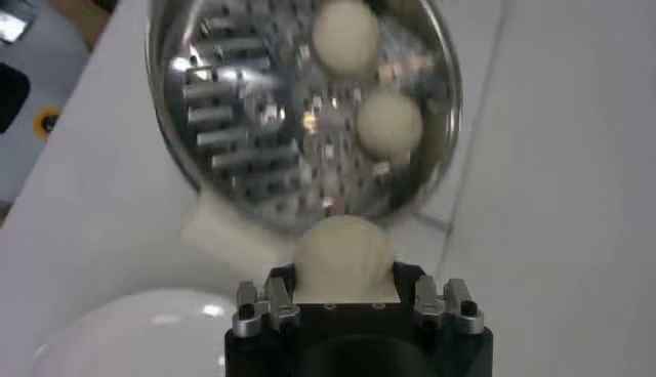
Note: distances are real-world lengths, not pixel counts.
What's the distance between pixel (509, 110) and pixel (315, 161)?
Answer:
approx. 0.432 meters
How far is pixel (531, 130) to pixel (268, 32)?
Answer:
approx. 0.443 meters
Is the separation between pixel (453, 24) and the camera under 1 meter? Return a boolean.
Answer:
true
